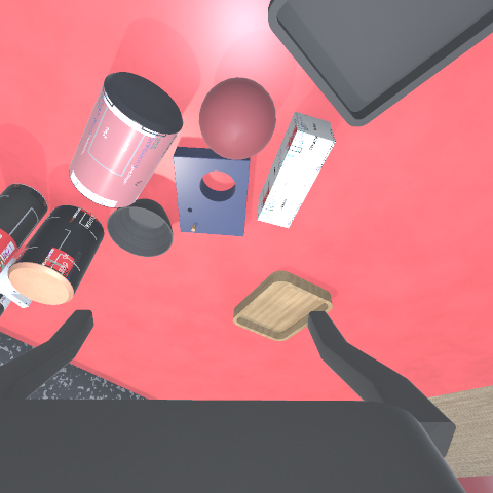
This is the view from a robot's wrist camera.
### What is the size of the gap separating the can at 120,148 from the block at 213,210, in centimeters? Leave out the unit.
1.2

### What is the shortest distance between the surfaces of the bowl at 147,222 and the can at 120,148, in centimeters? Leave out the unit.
0.9

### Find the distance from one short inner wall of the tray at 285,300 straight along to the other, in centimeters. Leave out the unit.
12.5

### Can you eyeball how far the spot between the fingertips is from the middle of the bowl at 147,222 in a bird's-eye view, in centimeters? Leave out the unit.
17.5

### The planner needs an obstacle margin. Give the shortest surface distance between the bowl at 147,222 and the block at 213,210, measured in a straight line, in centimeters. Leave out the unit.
1.0

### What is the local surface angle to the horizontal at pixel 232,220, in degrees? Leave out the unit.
0

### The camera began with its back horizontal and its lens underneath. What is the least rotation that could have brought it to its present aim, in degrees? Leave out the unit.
44

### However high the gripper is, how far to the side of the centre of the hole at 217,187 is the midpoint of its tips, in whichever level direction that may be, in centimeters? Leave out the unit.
7.8

